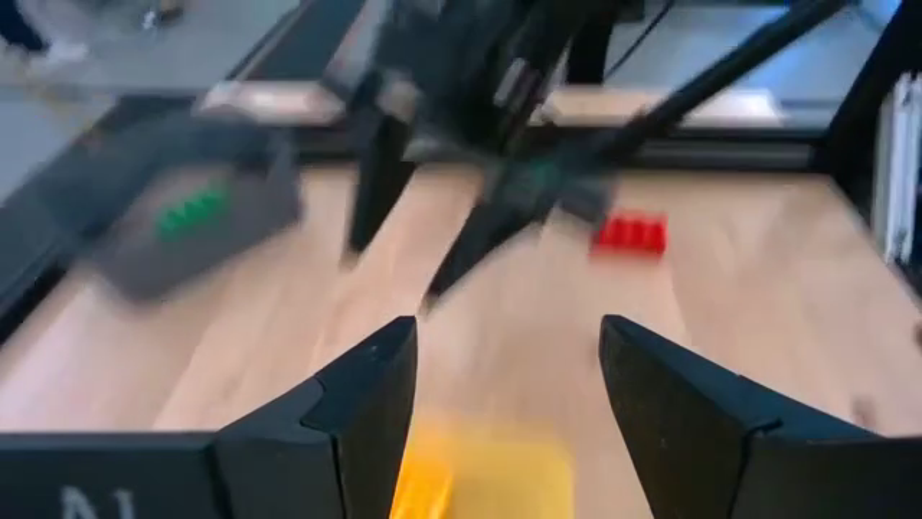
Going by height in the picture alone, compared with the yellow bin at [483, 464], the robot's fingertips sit higher.
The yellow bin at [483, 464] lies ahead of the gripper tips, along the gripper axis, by 4 in.
